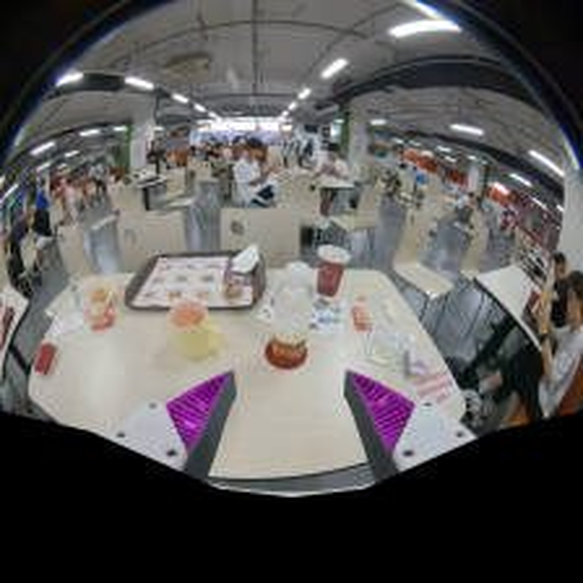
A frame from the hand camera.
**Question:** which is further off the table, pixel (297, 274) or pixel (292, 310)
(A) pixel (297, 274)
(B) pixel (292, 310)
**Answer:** (A)

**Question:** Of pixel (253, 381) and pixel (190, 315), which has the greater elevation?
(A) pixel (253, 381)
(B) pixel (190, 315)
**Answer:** (B)

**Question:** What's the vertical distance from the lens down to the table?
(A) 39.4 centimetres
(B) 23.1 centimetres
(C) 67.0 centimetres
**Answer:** (A)

